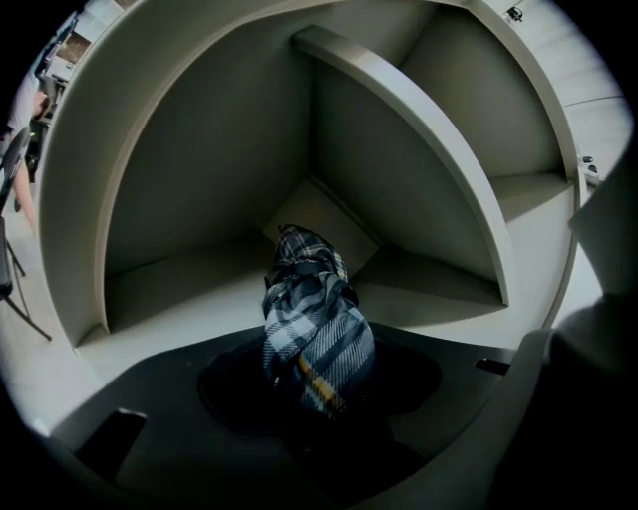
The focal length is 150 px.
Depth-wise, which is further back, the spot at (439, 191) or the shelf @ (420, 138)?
the spot at (439, 191)
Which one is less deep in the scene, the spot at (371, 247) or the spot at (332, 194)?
the spot at (332, 194)
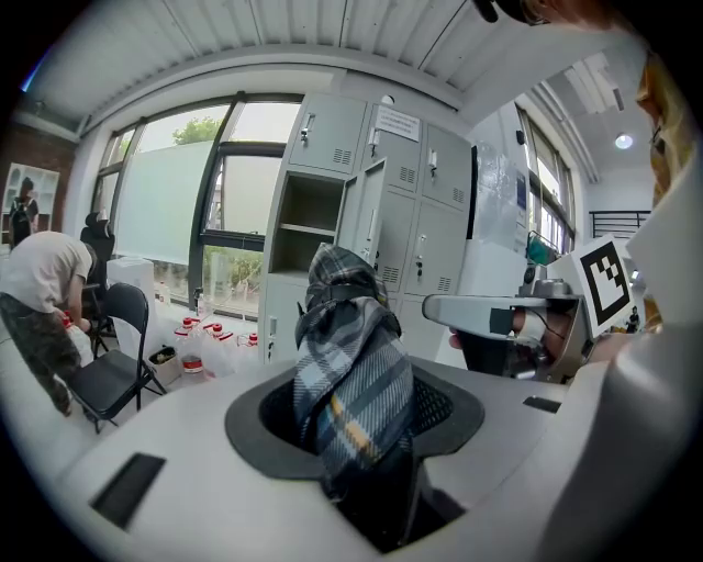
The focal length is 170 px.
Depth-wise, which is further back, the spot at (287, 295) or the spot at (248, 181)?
the spot at (248, 181)
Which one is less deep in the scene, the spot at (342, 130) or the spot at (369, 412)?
the spot at (369, 412)
